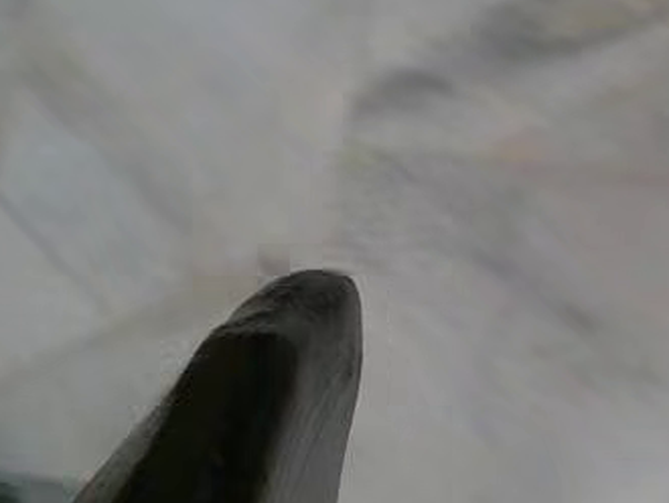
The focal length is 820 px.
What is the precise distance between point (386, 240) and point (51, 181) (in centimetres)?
33.9

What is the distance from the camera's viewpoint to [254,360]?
2.82 inches

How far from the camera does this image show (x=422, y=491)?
0.641 meters

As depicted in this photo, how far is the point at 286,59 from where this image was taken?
2.567 feet

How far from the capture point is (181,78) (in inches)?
31.82

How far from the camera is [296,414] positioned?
0.236 ft

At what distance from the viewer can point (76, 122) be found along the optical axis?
0.829 metres

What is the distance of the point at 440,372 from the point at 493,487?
0.098 meters

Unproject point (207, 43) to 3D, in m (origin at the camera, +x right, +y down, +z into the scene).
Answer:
(-0.120, -0.200, 0.808)

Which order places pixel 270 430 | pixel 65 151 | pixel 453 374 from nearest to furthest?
1. pixel 270 430
2. pixel 453 374
3. pixel 65 151

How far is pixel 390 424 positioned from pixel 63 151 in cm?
41.7

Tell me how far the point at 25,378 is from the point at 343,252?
32.2 centimetres

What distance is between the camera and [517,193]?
678mm

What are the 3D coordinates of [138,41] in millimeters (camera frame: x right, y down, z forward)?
(-187, -204, 825)

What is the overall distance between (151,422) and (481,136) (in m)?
0.657

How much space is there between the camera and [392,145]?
0.727 metres

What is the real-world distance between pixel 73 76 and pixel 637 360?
1.938ft

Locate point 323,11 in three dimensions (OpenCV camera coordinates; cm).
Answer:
(-1.0, -22.8, 78.2)

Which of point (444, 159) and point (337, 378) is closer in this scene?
point (337, 378)

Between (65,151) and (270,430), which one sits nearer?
(270,430)

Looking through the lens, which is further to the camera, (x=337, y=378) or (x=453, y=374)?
(x=453, y=374)

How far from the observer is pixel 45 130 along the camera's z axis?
0.836 m

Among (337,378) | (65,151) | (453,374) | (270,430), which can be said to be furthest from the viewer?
(65,151)
